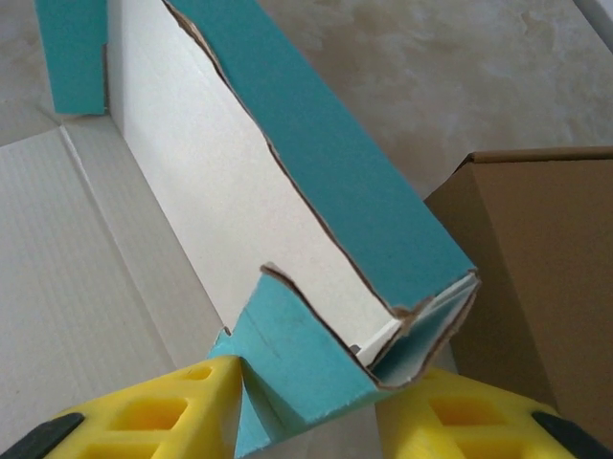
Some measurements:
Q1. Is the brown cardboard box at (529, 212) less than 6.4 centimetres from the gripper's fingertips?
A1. no

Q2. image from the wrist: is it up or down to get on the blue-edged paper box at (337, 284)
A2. Nudge it up.

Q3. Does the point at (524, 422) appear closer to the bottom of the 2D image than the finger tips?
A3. Yes.

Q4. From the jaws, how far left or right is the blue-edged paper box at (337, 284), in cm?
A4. Best guess: 0.5 centimetres to the right.

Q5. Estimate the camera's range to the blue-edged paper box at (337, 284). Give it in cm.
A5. That's 6.7 centimetres.

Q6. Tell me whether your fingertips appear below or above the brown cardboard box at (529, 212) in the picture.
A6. The fingertips appear below the brown cardboard box at (529, 212) in the picture.

